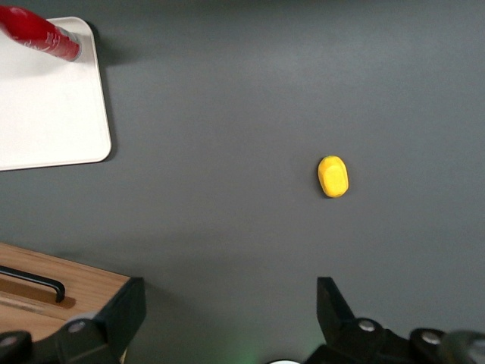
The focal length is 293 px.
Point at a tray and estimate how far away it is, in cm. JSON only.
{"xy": [54, 114], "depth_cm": 57.1}
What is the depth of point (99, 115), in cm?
57.0
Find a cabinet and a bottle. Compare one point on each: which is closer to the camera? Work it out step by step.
Cabinet: pixel (54, 284), depth ≈ 49.7 cm
Bottle: pixel (40, 34), depth ≈ 41.9 cm
Comparison: 41.9 < 49.7
Closer to the camera: bottle
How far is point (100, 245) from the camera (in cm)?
61.7
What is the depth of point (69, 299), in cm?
51.4
